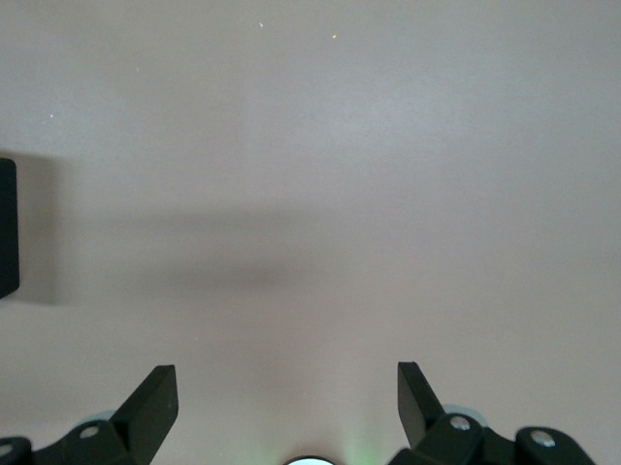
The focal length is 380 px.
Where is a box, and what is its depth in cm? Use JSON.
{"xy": [9, 228], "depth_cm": 59.8}
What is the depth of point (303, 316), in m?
0.641
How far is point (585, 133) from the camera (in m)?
0.570
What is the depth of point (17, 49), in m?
0.564
